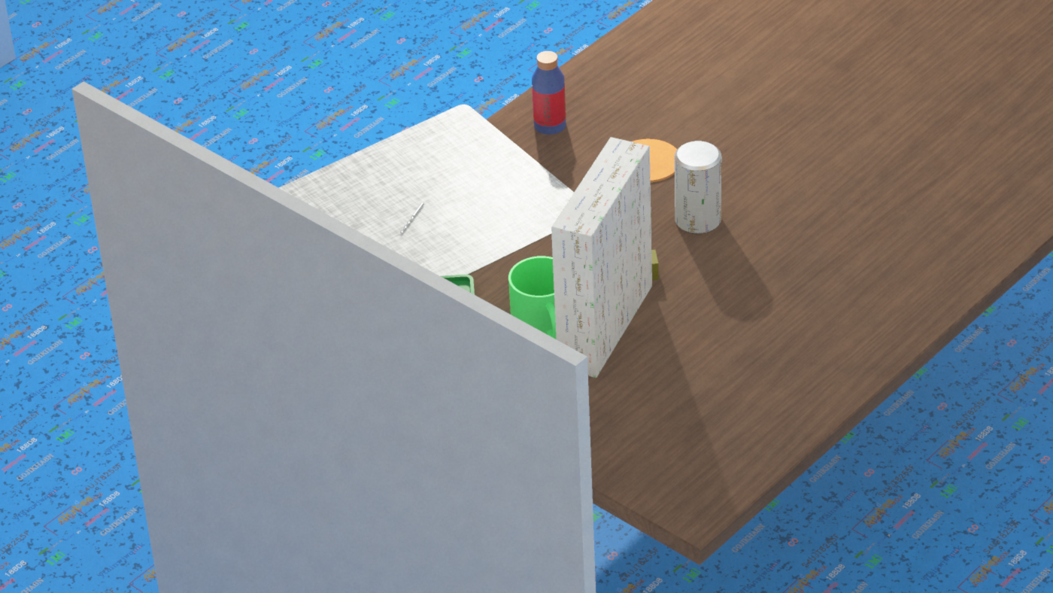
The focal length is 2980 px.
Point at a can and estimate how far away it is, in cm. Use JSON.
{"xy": [698, 187], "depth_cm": 418.3}
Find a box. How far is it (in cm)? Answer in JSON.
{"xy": [603, 252], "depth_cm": 392.1}
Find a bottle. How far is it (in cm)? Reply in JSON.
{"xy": [548, 95], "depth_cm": 438.6}
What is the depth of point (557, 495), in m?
3.485
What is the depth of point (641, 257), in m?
4.084
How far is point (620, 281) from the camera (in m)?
4.020
